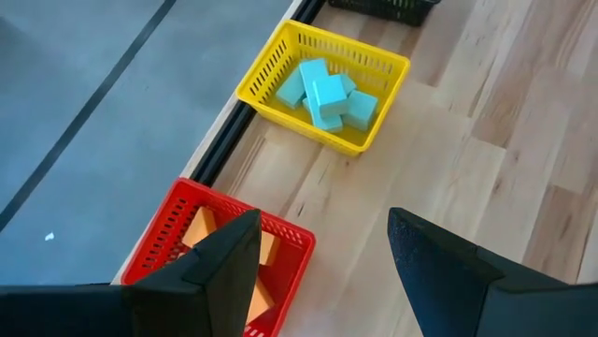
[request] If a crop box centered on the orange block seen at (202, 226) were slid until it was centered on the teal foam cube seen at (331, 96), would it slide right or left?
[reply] right
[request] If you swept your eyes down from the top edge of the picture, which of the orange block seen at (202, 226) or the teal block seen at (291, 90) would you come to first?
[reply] the teal block
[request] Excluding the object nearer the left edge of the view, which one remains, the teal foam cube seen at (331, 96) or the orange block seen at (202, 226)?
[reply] the teal foam cube
